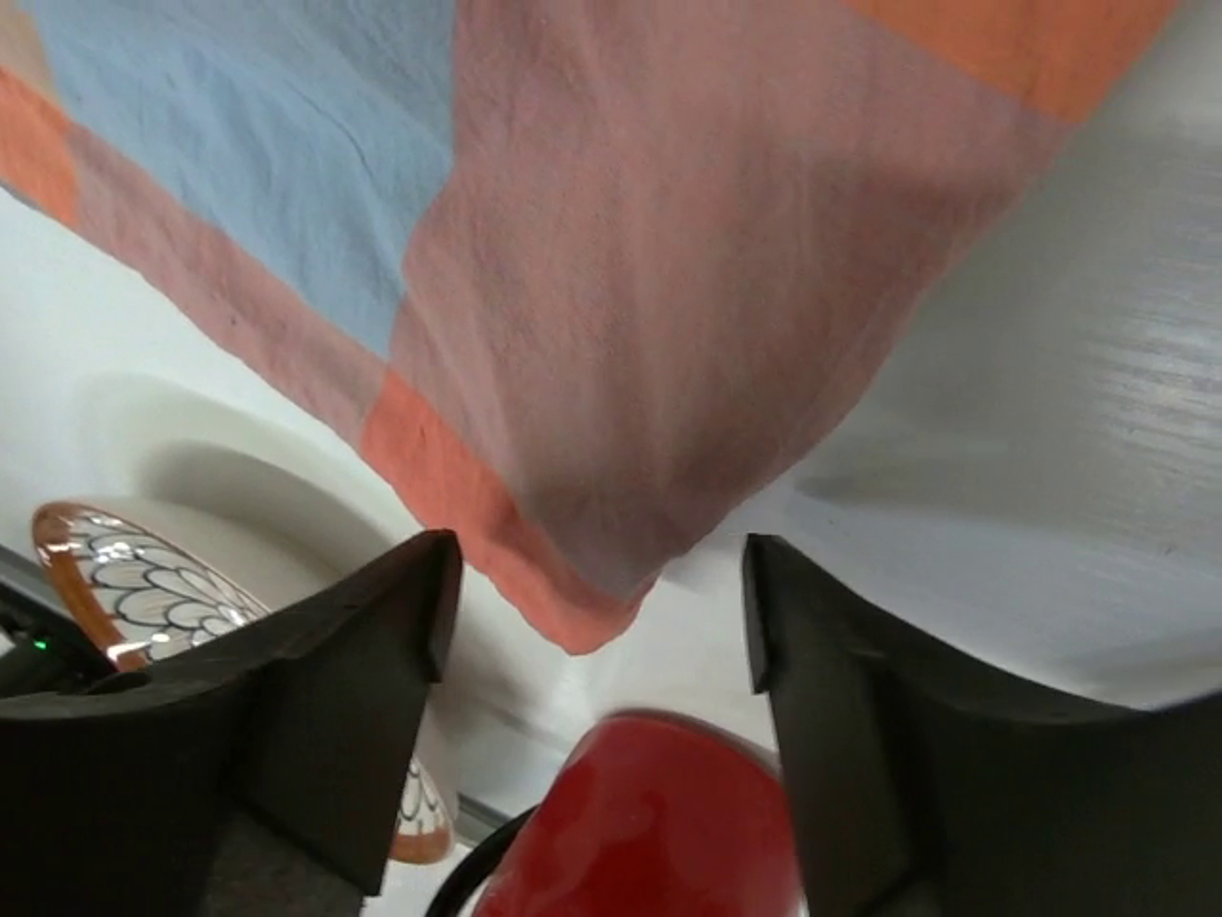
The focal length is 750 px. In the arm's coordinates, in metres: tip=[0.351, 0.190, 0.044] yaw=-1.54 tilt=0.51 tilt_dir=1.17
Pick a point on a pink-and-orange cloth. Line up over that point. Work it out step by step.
Pink-and-orange cloth: at (583, 258)
Spot straight below the gripper: (602, 544)
Offset right in the image ~ -0.005 m
Offset up in the image ~ 0.057 m
Image right, in the arm's axes = (cos(yaw), sin(yaw)) = (cos(-1.54), sin(-1.54)) = (0.031, -1.000)
Image up, in the arm's axes = (-sin(yaw), cos(yaw)) = (1.000, 0.031)
Move = offset right * image right + offset up * image up = -0.005 * (0.031, -1.000) + 0.057 * (1.000, 0.031) = (0.057, 0.007) m
Goal = tip + move = (0.351, 0.190) + (0.057, 0.007) = (0.408, 0.197) m
Distance to move = sqrt(0.057**2 + 0.007**2) = 0.057 m
Lined up already (within 0.02 m)? 0.057 >= 0.02, so no
